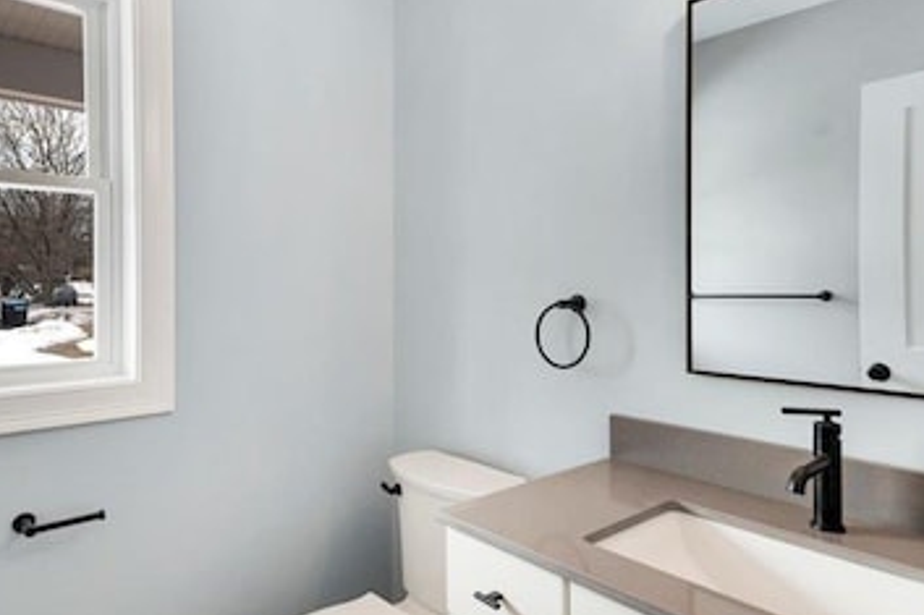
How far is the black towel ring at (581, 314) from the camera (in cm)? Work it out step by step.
Endpoints: (562, 297), (562, 371)
Physical size ≈ 18.3 cm
Apparent size = 371 - 297 = 74 px
Focal length ≈ 630 px
Distance = focal length × physical size / apparent size = 630 × 18.3 / 74 = 155.8 cm
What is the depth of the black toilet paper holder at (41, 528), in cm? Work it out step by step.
Endpoints: (11, 523), (106, 518)
Physical size ≈ 22.0 cm
Apparent size = √((106 - 11)² + (523 - 518)²) = 95 px
Distance = focal length × physical size / apparent size = 630 × 22.0 / 95 = 145.9 cm
